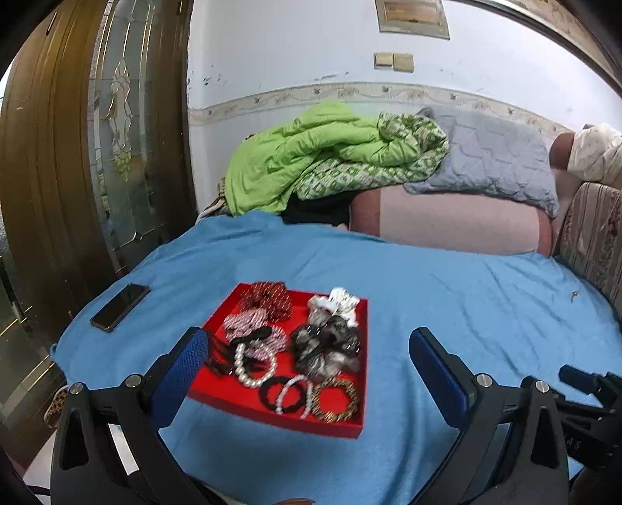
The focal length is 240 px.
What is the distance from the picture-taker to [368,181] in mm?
728

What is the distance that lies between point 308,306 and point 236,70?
1222 mm

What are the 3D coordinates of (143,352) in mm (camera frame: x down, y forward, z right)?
(150, 296, -268)

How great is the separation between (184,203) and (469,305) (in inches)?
50.73

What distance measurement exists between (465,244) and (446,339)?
0.471 meters

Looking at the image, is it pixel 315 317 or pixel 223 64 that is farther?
pixel 223 64

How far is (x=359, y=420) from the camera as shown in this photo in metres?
0.203

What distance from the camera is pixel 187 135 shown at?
1012mm

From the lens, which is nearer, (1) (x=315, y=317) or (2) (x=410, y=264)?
(1) (x=315, y=317)

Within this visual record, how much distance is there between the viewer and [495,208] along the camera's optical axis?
24.27 inches

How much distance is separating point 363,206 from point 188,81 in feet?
3.724

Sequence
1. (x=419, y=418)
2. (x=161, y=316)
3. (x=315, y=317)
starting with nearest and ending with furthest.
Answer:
(x=419, y=418)
(x=315, y=317)
(x=161, y=316)

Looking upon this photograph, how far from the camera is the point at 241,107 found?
98.6 centimetres

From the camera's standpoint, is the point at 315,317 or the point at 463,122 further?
the point at 463,122

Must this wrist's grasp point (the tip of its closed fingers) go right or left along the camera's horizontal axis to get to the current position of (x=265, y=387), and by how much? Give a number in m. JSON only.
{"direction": "left", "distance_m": 0.053}

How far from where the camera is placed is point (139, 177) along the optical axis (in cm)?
83.0

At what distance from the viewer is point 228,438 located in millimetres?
201

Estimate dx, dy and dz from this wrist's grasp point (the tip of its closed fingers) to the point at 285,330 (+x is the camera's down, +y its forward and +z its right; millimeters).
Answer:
(78, 238, -38)

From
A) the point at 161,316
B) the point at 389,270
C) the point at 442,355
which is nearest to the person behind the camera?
the point at 442,355

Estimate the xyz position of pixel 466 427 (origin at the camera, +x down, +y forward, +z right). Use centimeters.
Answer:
(4.8, 4.4, 4.5)

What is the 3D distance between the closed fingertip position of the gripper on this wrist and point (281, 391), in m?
0.168

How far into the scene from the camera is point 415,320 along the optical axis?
38.5 cm

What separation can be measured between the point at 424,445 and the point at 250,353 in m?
0.251

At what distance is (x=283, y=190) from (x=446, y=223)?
56.6 centimetres

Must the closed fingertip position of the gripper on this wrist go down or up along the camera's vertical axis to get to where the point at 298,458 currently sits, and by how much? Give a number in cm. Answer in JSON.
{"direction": "down", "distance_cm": 17.2}

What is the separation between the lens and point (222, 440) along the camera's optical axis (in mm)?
198

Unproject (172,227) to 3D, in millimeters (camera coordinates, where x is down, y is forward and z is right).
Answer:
(-167, 1074, -701)
